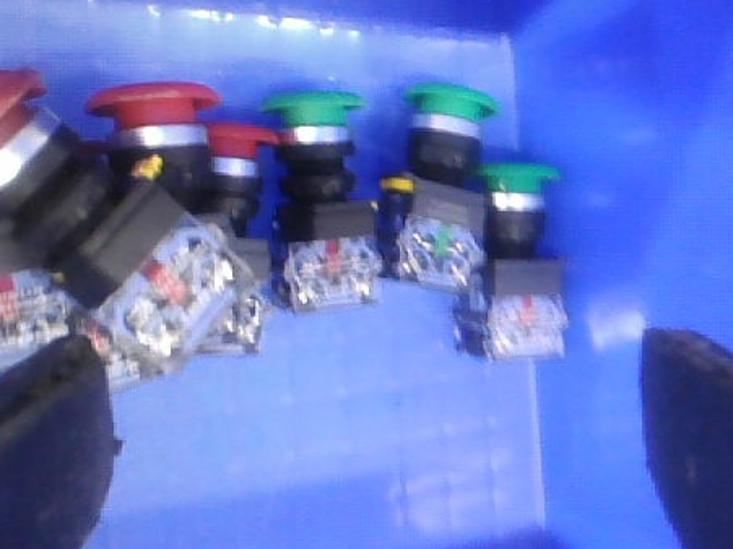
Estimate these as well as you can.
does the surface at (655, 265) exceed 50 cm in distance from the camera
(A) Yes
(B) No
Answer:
B
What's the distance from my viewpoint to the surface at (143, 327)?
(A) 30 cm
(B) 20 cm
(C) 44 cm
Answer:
B
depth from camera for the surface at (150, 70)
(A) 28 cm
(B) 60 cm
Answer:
A
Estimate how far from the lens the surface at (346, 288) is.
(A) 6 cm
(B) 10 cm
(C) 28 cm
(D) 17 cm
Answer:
C
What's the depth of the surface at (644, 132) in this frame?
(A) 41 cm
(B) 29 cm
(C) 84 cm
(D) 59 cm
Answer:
B
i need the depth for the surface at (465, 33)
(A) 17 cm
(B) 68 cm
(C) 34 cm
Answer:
C
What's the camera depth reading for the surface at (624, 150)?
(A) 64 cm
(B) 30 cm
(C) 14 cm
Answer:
B
